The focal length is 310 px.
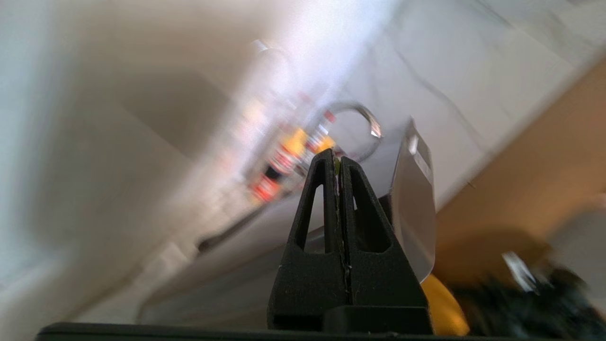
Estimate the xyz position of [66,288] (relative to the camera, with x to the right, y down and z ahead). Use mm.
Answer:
(-283, 136, 362)

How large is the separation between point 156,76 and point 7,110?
0.12 m

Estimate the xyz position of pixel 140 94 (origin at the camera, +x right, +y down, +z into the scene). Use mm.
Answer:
(-145, -71, 272)

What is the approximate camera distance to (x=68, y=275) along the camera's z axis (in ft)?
1.15

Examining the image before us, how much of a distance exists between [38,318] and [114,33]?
34.4cm

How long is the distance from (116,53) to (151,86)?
5.6cm

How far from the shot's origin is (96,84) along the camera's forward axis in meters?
0.23

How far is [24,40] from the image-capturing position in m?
0.17

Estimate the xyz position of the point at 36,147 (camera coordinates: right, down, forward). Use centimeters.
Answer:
(-18.8, -1.9, 21.4)

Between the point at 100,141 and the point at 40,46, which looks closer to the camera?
the point at 40,46

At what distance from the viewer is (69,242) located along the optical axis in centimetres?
31.5

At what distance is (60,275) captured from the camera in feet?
1.11

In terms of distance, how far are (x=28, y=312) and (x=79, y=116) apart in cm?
25.2

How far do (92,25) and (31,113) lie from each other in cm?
6.9

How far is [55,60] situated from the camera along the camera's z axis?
18.8cm

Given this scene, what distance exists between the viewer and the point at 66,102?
0.696 feet

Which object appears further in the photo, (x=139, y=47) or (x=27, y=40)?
(x=139, y=47)

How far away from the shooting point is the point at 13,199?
22.4cm

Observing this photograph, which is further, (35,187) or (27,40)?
(35,187)

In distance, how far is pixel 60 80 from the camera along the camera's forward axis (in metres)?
0.20

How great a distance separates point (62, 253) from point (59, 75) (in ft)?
0.69
